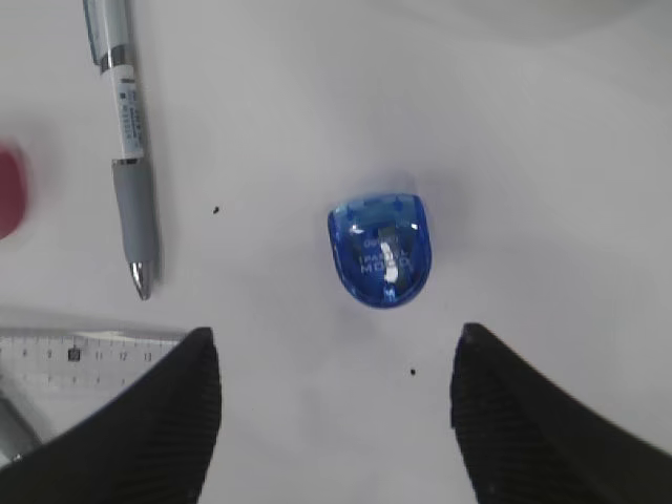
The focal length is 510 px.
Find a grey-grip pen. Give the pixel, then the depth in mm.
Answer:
(129, 158), 194 mm

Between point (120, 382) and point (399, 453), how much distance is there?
0.123 metres

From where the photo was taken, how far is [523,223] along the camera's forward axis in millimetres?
201

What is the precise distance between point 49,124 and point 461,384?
183 millimetres

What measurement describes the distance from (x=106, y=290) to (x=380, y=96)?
13.7 centimetres

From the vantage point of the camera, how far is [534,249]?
20.3 centimetres

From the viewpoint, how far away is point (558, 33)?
187 mm

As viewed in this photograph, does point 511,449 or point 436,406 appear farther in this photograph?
point 436,406

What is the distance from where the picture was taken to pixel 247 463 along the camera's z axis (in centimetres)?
22.9

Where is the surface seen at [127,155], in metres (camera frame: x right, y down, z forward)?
(-0.079, -0.028, 0.194)

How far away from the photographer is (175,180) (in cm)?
20.5

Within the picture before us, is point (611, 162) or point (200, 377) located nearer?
point (200, 377)

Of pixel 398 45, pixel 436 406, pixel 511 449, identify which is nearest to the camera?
pixel 511 449

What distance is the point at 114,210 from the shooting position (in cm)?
20.9

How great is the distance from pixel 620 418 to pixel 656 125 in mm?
119

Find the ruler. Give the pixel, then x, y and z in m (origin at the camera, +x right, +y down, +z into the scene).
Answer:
[85, 352], at (-0.106, 0.050, 0.218)

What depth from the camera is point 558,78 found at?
19.0 centimetres

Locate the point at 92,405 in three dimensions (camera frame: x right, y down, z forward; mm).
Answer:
(-107, 76, 227)

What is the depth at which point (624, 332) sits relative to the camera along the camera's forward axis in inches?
8.15
